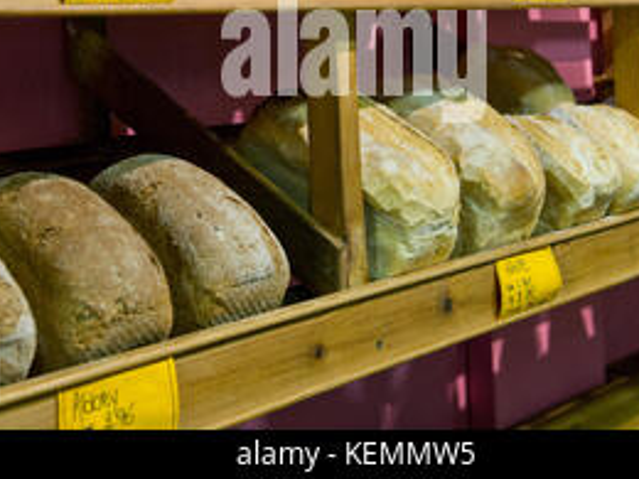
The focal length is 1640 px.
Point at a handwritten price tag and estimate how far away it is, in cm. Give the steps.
Location: (124, 401)
Edge pixels: (57, 413), (178, 391)
Span in the image = sqrt((178 - 57)^2 + (413 - 391)^2) = 123 px
True span ≈ 9.7 cm
Distance = focal length * true span / span in the image = 1640 * 9.7 / 123 = 129.3 cm
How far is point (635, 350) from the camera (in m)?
2.717
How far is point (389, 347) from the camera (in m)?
1.514
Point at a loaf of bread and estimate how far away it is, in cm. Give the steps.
Location: (384, 180)
Edge pixels: (254, 116), (458, 229)
Span in the image = sqrt((458 - 254)^2 + (229 - 116)^2) = 233 px
True span ≈ 22.6 cm
Distance = focal length * true span / span in the image = 1640 * 22.6 / 233 = 159.1 cm
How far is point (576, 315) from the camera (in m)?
2.484
